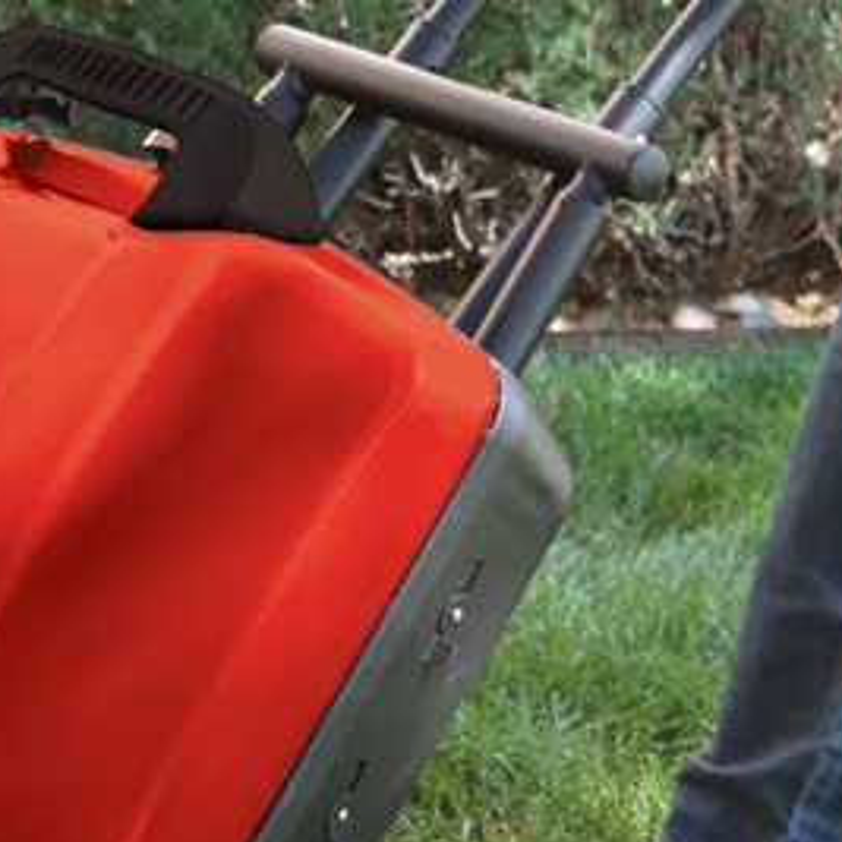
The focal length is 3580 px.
How far does the camera sit from the handle grip at 465,111?
Options: 8.8 ft | 6.1 ft | 12.7 ft
6.1 ft
How far does the camera sit from the point at 11,607?
Options: 18.9 ft | 10.1 ft | 5.4 ft | 2.9 ft
5.4 ft
How far does the camera sit from the point at 474,509?
Options: 2.9 ft | 5.6 ft
5.6 ft
